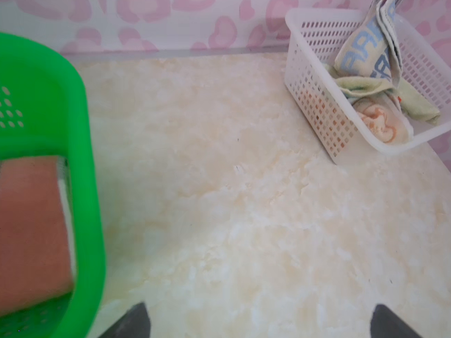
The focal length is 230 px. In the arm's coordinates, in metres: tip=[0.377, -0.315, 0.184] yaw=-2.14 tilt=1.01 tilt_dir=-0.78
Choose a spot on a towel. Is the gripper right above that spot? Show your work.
Towel: at (5, 265)
Where the gripper would land: (201, 323)
Offset right in the image ≈ -0.168 m
Offset up in the image ≈ 0.040 m
Image right, in the arm's axes = (cos(yaw), sin(yaw)) = (cos(-2.14), sin(-2.14)) = (-0.539, -0.842)
Image up, in the arm's axes = (-sin(yaw), cos(yaw)) = (0.842, -0.539)
Move = offset right × image right + offset up × image up = -0.168 × (-0.539, -0.842) + 0.040 × (0.842, -0.539) = (0.124, 0.120) m
Goal = tip + move = (0.377, -0.315) + (0.124, 0.120) = (0.501, -0.195) m
Length of the move = √(0.124² + 0.120²) = 0.173 m
Lined up (within 0.02 m)? 0.173 ≥ 0.02, so no
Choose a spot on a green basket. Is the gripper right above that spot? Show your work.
Green basket: at (10, 92)
Where the gripper would land: (201, 323)
Offset right in the image ≈ -0.205 m
Offset up in the image ≈ 0.180 m
Image right, in the arm's axes = (cos(yaw), sin(yaw)) = (cos(-2.14), sin(-2.14)) = (-0.539, -0.842)
Image up, in the arm's axes = (-sin(yaw), cos(yaw)) = (0.842, -0.539)
Move = offset right × image right + offset up × image up = -0.205 × (-0.539, -0.842) + 0.180 × (0.842, -0.539) = (0.262, 0.076) m
Goal = tip + move = (0.377, -0.315) + (0.262, 0.076) = (0.639, -0.239) m
Length of the move = √(0.262² + 0.076²) = 0.273 m
Lined up (within 0.02 m)? 0.273 ≥ 0.02, so no
